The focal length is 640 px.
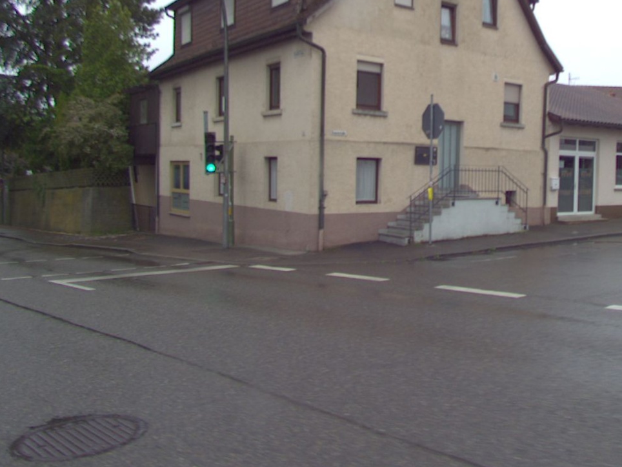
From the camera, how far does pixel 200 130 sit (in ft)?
74.6

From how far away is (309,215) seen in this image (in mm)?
16349

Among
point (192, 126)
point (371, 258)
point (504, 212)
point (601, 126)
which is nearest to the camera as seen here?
point (371, 258)

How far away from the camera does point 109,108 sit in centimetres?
2935

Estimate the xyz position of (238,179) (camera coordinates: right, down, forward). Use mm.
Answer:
(-2118, -1602, 19969)

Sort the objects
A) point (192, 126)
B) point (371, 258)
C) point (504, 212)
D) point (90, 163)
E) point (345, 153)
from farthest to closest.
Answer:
point (90, 163) > point (192, 126) > point (504, 212) > point (345, 153) > point (371, 258)

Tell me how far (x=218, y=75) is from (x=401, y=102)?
22.1 feet

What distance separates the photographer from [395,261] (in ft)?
49.4

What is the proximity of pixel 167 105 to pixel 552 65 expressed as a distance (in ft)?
47.6

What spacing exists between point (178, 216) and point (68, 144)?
5.94m

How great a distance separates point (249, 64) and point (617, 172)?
541 inches

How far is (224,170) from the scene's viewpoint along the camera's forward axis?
18.8 m

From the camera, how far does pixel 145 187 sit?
97.6 feet

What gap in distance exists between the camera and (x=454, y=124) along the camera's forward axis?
18632mm

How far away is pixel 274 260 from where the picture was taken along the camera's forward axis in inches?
636

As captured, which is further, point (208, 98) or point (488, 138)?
point (208, 98)

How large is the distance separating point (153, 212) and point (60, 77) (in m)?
9.28

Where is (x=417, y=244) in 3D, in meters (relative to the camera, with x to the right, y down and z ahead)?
(2.79, 0.29, 16.68)

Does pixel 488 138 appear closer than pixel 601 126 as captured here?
Yes

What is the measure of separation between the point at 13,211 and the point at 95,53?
1511cm

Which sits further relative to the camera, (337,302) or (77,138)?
(77,138)

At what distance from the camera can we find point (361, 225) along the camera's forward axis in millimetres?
17035

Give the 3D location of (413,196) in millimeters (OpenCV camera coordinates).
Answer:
(2881, -1014, 17829)
